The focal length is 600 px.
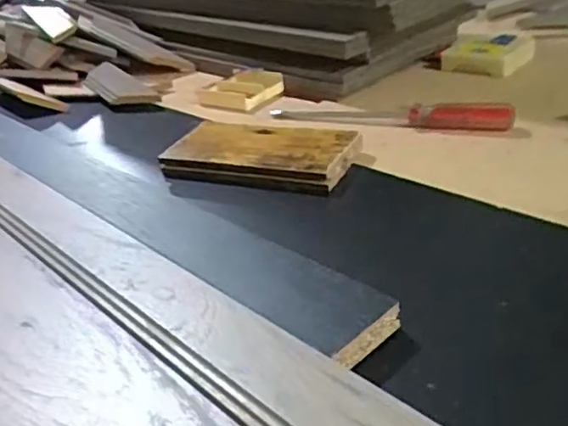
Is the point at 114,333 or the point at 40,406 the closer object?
the point at 40,406

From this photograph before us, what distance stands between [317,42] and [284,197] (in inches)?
8.64

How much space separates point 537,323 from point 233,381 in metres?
0.157

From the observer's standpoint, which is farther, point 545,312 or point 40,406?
point 545,312

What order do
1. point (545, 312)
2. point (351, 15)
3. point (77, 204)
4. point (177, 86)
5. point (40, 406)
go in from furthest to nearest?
point (177, 86) > point (351, 15) > point (77, 204) > point (545, 312) > point (40, 406)

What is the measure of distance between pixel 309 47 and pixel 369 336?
381mm

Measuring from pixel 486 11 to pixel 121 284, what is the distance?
625 millimetres

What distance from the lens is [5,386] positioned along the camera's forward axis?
290 millimetres

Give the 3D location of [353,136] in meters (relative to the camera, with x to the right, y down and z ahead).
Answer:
(0.056, -0.062, 0.480)

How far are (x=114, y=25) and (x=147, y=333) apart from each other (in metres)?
0.612

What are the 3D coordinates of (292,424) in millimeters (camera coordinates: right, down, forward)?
(3, 84, 235)

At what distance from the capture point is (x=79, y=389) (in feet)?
0.926

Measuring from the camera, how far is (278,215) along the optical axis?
0.412 m

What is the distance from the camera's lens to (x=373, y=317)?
28.6 cm

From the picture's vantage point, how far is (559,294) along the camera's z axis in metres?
0.308

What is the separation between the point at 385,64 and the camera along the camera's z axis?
628mm

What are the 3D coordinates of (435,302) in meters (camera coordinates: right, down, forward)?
(0.082, 0.048, 0.322)

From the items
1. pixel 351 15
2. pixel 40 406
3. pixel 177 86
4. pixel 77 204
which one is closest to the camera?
pixel 40 406

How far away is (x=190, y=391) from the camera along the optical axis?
10.59 inches

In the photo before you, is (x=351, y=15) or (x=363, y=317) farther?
(x=351, y=15)

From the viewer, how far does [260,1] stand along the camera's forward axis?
64.4 cm

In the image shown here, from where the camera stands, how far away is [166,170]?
0.495 metres

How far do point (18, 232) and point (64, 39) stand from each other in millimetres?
444
